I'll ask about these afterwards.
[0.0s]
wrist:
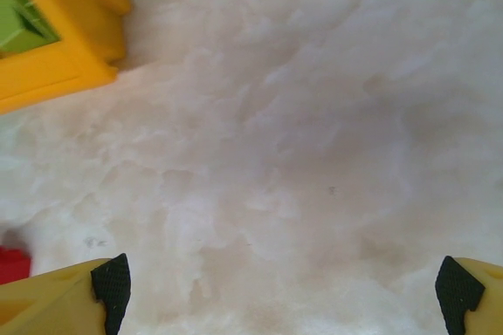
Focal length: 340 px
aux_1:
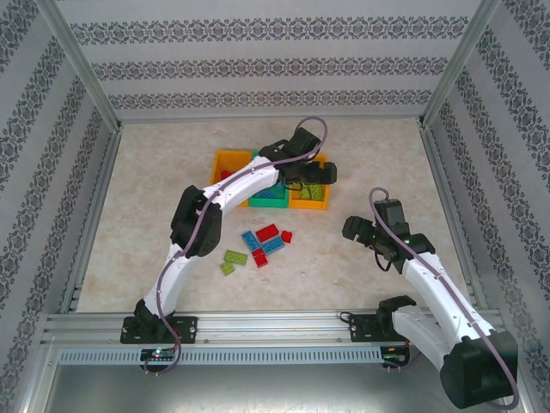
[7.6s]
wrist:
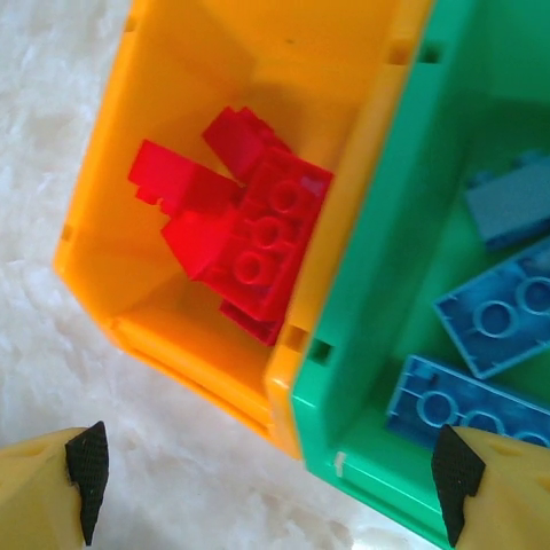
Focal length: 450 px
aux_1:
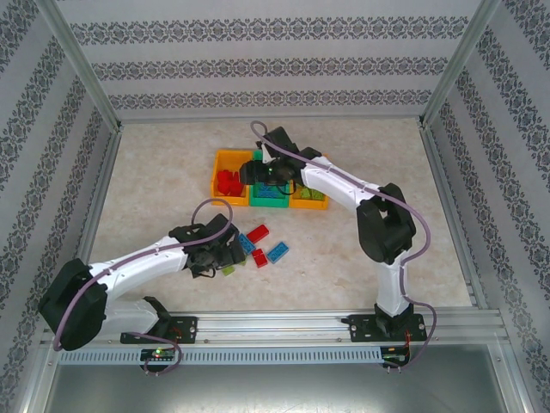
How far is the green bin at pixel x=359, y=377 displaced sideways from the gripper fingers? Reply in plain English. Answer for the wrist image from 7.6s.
0.032 m right.

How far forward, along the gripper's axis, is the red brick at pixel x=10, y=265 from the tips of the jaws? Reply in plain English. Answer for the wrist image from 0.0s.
The red brick at pixel x=10, y=265 is 0.091 m ahead.

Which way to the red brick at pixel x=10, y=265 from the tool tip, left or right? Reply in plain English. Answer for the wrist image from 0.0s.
Going by the photo, left.

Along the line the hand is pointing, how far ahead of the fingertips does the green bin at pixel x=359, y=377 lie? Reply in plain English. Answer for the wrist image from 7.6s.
0.058 m ahead.

